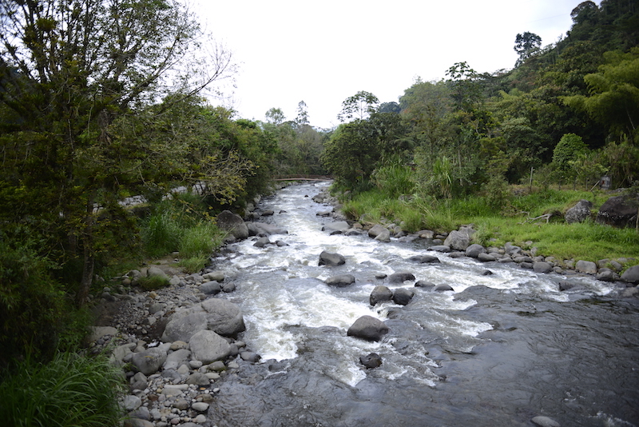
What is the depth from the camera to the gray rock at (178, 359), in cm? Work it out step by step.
Edge pixels: (163, 368), (188, 350)
True span across the view ≈ 42.4 cm
Span in pixels = √((188 - 163)² + (368 - 350)²) = 31 px
Focal length ≈ 360 px
Depth = focal length × true span / span in pixels = 360 × 42.4 / 31 = 492.4 cm
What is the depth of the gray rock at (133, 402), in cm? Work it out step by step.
Edge pixels: (122, 402), (141, 402)
True span across the view ≈ 20.8 cm
Span in pixels = 141 - 122 = 19 px
Depth = focal length × true span / span in pixels = 360 × 20.8 / 19 = 394.1 cm
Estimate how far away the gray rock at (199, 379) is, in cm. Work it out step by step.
Edge pixels: (187, 379), (210, 383)
True span across the view ≈ 29.2 cm
Span in pixels = √((210 - 187)² + (383 - 379)²) = 23 px
Depth = focal length × true span / span in pixels = 360 × 29.2 / 23 = 457.0 cm
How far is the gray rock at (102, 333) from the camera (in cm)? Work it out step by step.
Edge pixels: (89, 340), (117, 331)
True span across the view ≈ 43.2 cm
Span in pixels = √((117 - 89)² + (340 - 331)²) = 29 px
Depth = focal length × true span / span in pixels = 360 × 43.2 / 29 = 536.3 cm
